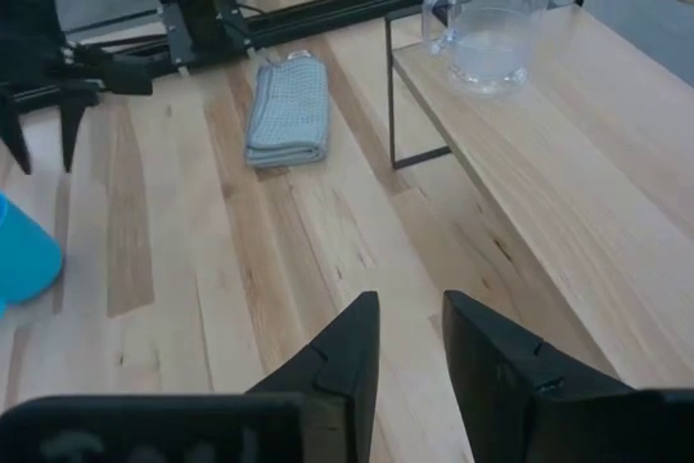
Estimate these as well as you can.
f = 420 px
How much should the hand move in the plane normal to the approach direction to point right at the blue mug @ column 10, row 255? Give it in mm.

To center the blue mug @ column 10, row 255 on the tool axis, the gripper moves 342 mm to the left and 97 mm down.

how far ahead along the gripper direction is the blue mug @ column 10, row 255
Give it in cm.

The fingertips would come level with the blue mug @ column 10, row 255 after a forward move of 25.4 cm.

